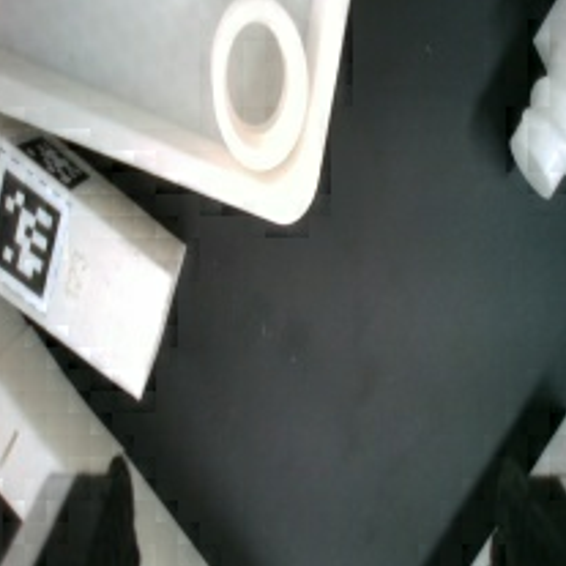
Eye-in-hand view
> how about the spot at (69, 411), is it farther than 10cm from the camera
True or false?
true
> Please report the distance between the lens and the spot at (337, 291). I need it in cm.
19cm
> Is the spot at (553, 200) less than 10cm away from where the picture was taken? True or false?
false
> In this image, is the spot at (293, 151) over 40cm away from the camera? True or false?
false
